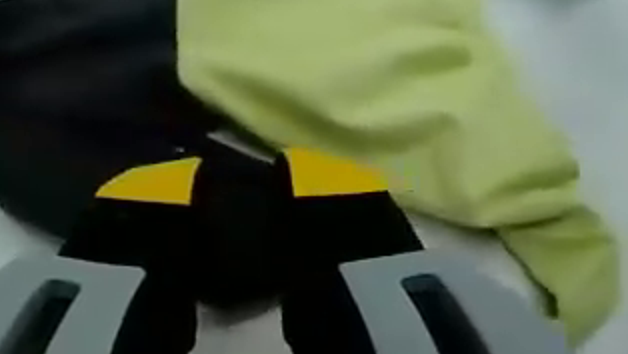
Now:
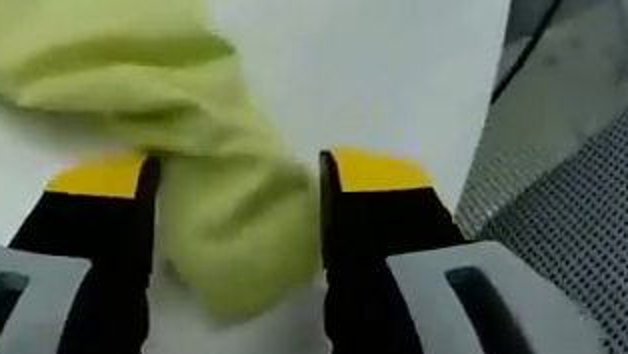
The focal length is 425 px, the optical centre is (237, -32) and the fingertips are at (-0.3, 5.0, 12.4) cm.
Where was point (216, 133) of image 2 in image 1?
[582, 225]
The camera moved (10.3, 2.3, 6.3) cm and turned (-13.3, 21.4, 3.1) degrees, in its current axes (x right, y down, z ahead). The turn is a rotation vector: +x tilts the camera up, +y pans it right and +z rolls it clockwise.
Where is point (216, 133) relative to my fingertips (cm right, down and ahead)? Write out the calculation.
In image 1: (582, 225)
Lens distortion: too large to triangulate
Depth by eye ≈ 11.9 cm
Right of the camera ≈ -0.6 cm
Down from the camera ≈ 4.9 cm
From the fingertips = (right, down, depth) - fingertips = (-0.6, 4.9, 11.9) - (-0.3, 5.0, 12.4) = (-0.3, -0.1, -0.5) cm
Is that point where the fingertips would close? yes
